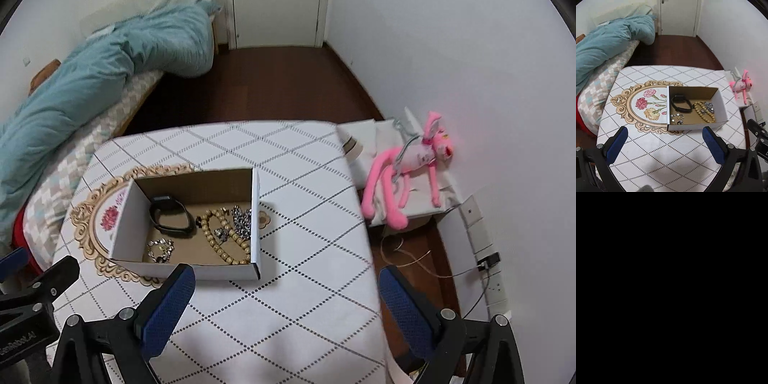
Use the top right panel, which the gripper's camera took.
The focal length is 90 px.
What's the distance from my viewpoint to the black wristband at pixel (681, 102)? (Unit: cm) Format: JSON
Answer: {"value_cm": 31.7}
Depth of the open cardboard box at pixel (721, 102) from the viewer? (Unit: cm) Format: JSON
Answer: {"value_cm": 26.2}
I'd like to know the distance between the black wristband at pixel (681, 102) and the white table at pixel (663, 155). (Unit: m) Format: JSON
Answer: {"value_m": 0.185}
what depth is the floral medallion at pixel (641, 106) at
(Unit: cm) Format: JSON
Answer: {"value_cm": 30.0}
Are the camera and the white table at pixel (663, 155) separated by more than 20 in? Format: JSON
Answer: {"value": false}
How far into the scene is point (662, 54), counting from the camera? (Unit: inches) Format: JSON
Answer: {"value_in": 50.2}
